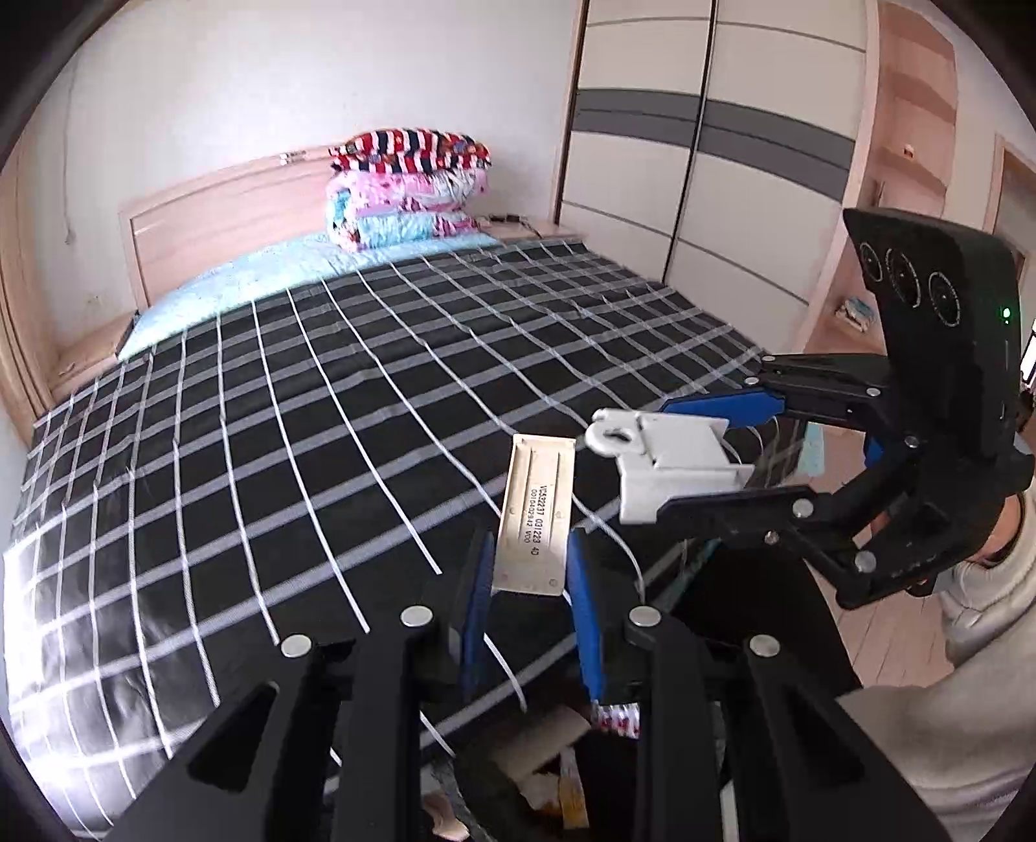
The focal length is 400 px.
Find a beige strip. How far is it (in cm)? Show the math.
Position in the image: (535, 512)
Endpoints: (502, 511), (571, 519)
Size in pixels = sqrt((571 - 502)^2 + (519 - 511)^2) = 69 px
True size: about 2.3 cm
Depth = focal length * true size / size in pixels = 400 * 2.3 / 69 = 13.3 cm
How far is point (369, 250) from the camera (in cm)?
136.6
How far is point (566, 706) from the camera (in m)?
0.337
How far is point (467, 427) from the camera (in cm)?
28.3
